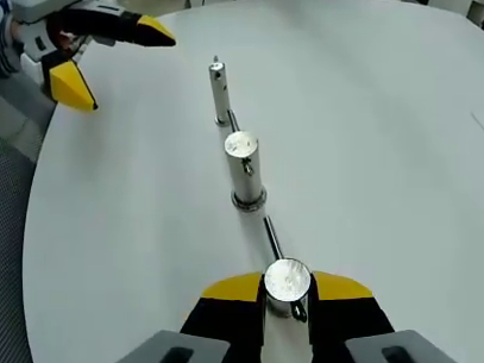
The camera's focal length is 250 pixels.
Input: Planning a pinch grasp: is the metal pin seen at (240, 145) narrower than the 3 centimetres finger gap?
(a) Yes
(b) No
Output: a
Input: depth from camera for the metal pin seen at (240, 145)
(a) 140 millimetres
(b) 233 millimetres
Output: a
